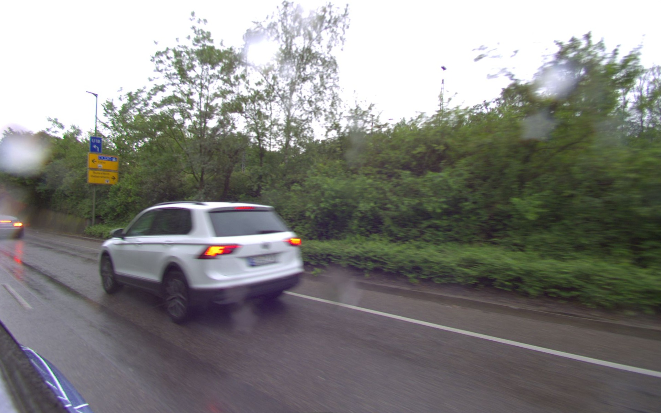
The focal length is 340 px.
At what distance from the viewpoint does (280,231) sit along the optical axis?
368 cm

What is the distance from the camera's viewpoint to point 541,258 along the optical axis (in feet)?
17.1

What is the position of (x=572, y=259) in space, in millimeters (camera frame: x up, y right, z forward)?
(-830, 3899, 5420)

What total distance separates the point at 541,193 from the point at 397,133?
4.96 m

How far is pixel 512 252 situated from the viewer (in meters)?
5.78

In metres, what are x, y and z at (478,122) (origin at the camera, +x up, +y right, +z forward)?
(1.98, 3.72, 8.38)

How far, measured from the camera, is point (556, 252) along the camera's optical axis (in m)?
5.46

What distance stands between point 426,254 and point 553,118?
306cm

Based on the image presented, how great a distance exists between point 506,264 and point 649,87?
3.10 metres

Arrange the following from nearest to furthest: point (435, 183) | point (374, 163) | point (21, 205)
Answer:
point (435, 183) < point (374, 163) < point (21, 205)

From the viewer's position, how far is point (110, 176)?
20.5m

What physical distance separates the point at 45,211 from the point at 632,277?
36.1m

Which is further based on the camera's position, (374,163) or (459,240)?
(374,163)

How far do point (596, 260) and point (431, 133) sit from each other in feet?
16.9

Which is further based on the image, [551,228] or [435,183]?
[435,183]

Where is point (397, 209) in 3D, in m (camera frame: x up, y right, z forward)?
(-0.09, 1.75, 8.33)

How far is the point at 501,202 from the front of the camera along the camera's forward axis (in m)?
6.94

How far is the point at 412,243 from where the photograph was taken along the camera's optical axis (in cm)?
749

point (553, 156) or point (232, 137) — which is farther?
point (232, 137)

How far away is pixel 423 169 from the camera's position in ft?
31.2

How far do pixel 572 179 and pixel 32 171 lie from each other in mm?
33977

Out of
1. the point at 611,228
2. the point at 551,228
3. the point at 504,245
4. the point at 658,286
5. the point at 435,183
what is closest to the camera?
the point at 658,286

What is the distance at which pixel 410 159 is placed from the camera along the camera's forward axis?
9103 millimetres
